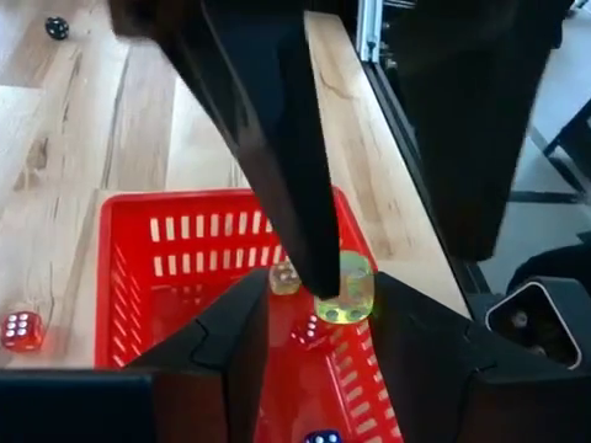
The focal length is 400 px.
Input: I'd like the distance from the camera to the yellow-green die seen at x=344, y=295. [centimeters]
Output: It's roughly 10 cm from the lens.
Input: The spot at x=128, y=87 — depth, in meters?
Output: It's about 0.32 m away.
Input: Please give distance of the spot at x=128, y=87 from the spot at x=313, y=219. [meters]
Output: Looks like 0.30 m.
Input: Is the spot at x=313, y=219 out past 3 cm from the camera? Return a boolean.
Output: true
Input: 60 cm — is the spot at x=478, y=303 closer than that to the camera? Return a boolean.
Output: true
